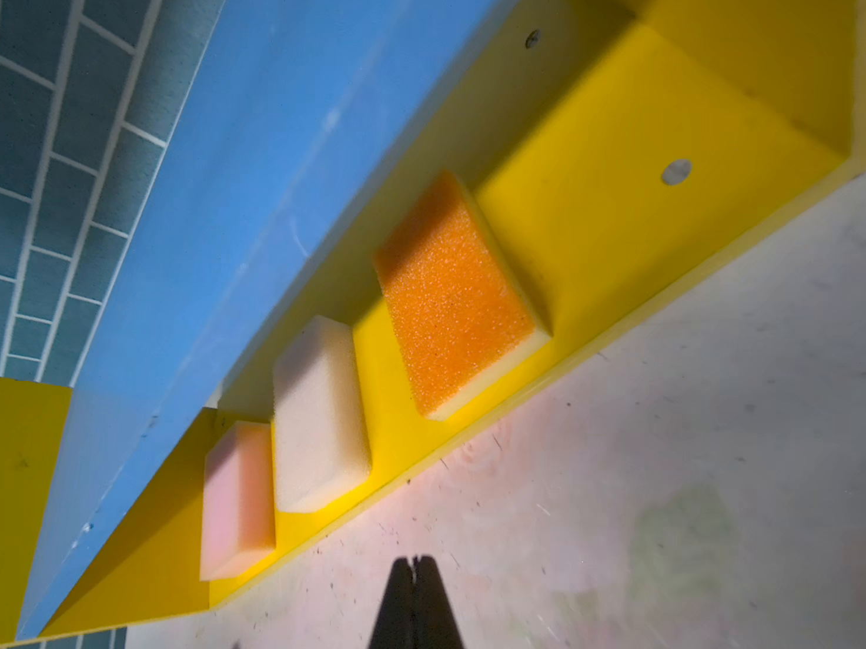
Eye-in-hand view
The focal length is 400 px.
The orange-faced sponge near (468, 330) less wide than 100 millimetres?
Yes.
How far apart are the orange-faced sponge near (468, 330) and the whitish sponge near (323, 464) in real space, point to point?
11.2 centimetres.
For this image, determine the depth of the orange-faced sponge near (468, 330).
18.4 centimetres.
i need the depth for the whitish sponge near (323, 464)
22.8 centimetres.
